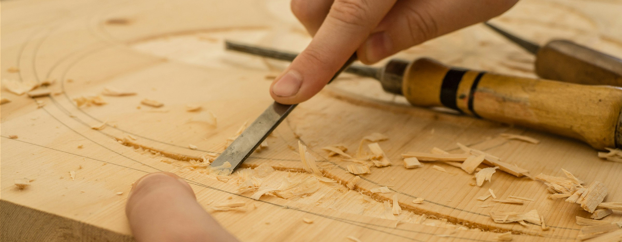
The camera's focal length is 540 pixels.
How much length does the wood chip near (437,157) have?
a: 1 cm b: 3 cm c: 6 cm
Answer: b: 3 cm
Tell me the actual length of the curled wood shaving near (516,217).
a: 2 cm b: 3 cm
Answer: a: 2 cm
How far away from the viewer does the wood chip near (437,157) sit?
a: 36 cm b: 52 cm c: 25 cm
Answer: c: 25 cm
